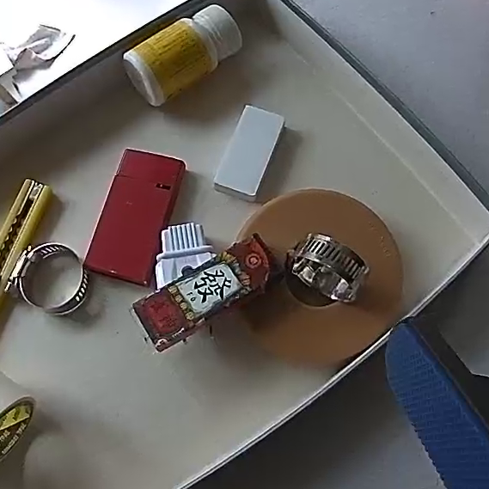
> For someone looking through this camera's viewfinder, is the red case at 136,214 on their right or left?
Left.
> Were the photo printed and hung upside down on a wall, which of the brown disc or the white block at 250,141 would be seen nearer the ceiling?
The brown disc.
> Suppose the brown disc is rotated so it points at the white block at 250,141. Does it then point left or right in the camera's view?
Left.
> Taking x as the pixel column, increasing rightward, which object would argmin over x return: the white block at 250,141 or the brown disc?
The white block.
